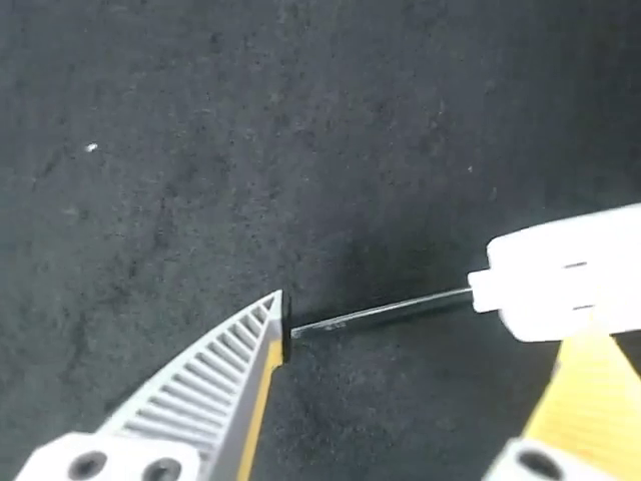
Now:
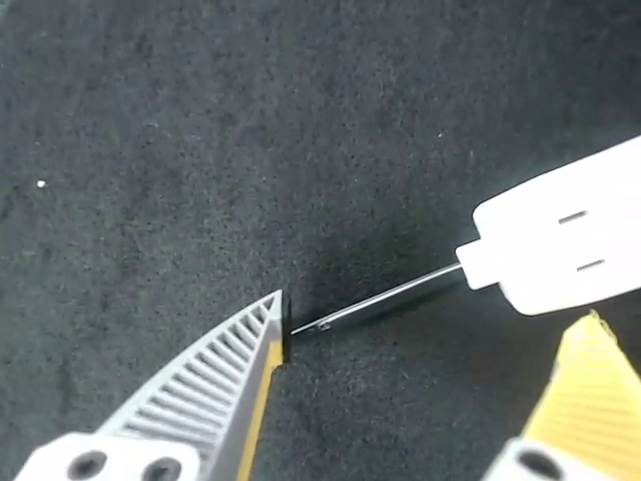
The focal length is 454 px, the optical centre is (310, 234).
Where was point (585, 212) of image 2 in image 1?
[587, 263]
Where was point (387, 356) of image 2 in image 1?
[387, 357]
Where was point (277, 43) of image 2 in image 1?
[341, 60]
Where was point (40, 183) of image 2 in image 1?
[90, 147]
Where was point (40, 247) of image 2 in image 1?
[79, 207]
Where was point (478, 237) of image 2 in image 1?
[488, 267]
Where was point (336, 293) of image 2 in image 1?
[352, 293]
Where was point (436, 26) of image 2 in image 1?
[484, 73]
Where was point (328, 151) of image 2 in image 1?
[368, 165]
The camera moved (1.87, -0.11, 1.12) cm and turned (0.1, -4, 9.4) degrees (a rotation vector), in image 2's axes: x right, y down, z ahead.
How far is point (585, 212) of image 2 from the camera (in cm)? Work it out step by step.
Same point in image 1: (587, 263)
Lens distortion: small
Without the rotation = (587, 263) rotated by (-0.1, 4, -9.4) degrees = (634, 215)
Disparity in x = 634 - 585 = 49 px
Pixels from centre = 634 - 310 = 324 px
Depth = (focal length * move right - pixels from centre * move ahead) / disparity = (454 * 1.87 - 324 * 1.12) / 49 = (848.98 - 362.88) / 49 = 486.1 / 49 = 9.9 cm
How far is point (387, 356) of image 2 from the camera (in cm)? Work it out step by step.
Same point in image 1: (387, 357)
Lens distortion: small
Without the rotation = (387, 357) rotated by (-0.1, 4, -9.4) degrees = (440, 343)
Disparity in x = 440 - 387 = 53 px
Pixels from centre = 440 - 310 = 130 px
Depth = (focal length * move right - pixels from centre * move ahead) / disparity = (454 * 1.87 - 130 * 1.12) / 53 = (848.98 - 145.6) / 53 = 703.38 / 53 = 13.3 cm
